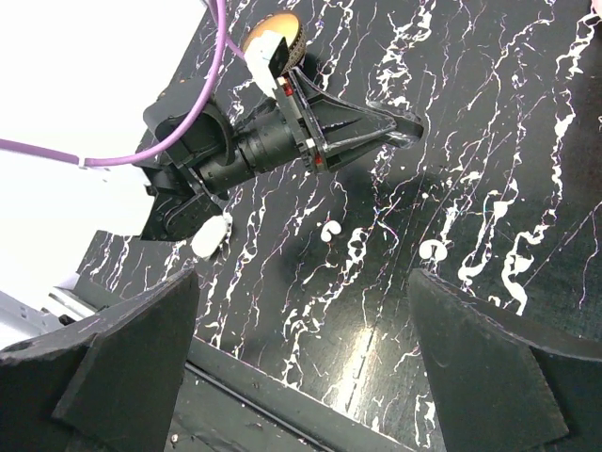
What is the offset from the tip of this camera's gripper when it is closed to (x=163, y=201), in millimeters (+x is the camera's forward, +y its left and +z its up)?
(205, 135, 47)

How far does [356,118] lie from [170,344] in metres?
0.315

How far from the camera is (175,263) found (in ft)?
1.904

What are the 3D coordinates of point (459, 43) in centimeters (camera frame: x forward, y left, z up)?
(47.7, -20.3, 24.3)

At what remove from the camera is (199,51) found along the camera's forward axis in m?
0.772

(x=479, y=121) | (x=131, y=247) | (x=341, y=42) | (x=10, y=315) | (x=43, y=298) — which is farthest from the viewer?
(x=43, y=298)

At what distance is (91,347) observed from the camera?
0.076m

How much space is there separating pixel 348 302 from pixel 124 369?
0.352 metres

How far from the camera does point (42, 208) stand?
29.5cm

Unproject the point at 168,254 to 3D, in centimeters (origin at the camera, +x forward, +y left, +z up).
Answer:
(59.5, 22.0, -4.0)

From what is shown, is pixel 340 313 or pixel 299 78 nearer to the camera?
pixel 299 78

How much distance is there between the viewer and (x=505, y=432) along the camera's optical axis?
0.255ft

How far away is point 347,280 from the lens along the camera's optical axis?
43.5 cm

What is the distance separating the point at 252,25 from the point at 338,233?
1.632ft

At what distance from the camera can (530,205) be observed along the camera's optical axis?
0.370m

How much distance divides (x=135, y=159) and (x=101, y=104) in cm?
48.6

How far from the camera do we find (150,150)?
33.2cm

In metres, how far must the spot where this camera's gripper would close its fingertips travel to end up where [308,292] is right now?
0.309

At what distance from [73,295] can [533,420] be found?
79.7 cm

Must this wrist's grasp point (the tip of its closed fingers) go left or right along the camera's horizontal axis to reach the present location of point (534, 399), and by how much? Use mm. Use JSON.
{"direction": "right", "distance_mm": 44}

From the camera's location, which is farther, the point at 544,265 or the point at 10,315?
the point at 10,315

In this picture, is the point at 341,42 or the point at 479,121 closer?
the point at 479,121

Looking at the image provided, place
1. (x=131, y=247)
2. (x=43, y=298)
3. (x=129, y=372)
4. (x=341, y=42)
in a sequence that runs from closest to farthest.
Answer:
(x=129, y=372) < (x=341, y=42) < (x=131, y=247) < (x=43, y=298)

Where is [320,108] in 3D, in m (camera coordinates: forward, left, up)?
(0.380, -0.016, 0.125)

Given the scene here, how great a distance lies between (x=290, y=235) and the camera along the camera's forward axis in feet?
1.628

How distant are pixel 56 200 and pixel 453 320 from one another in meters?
0.317

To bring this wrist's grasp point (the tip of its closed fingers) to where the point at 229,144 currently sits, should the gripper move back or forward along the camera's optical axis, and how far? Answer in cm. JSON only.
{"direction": "forward", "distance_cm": 21.7}
